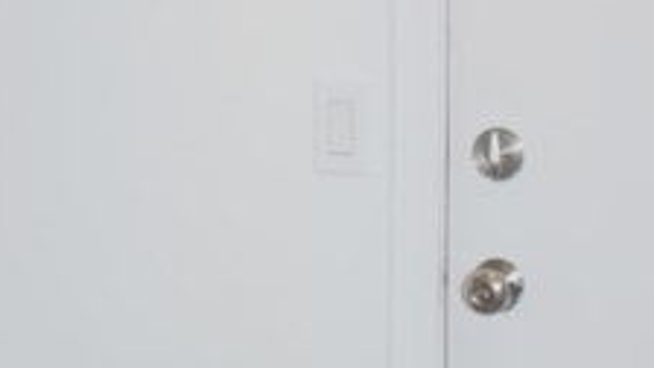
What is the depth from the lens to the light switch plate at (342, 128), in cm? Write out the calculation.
Edges: (339, 81), (338, 175)
Real span across the line of sight ~ 12.3 cm
Span in pixels = sqrt((339 - 338)**2 + (175 - 81)**2) = 94 px
Focal length ~ 2050 px
Depth = focal length * real span / span in pixels = 2050 * 12.3 / 94 = 268.2 cm
